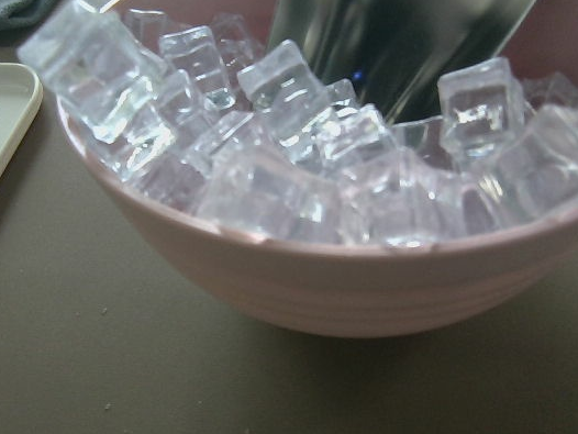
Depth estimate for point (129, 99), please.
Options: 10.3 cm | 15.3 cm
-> 15.3 cm
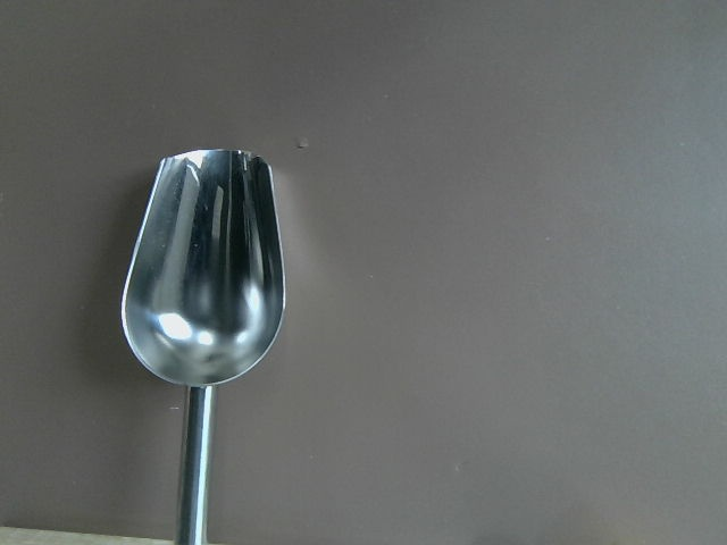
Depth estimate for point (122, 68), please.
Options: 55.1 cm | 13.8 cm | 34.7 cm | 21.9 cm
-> 34.7 cm
